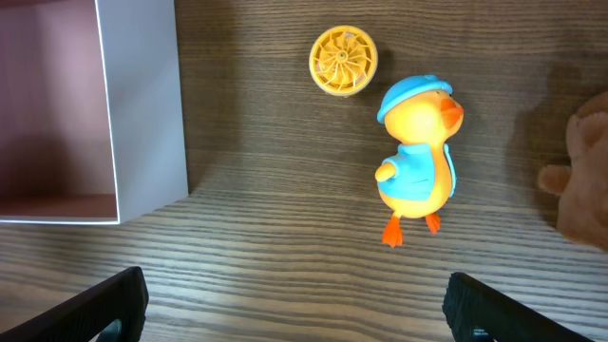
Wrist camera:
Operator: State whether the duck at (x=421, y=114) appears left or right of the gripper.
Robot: right
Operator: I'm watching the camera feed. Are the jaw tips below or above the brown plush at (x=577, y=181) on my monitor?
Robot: below
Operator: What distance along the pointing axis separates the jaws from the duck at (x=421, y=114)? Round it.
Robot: 5 inches
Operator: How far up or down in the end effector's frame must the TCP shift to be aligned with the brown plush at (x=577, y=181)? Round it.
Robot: 1 inch down
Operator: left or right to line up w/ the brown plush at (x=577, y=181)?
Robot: right
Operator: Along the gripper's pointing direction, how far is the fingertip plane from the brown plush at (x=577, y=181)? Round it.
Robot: 5 inches
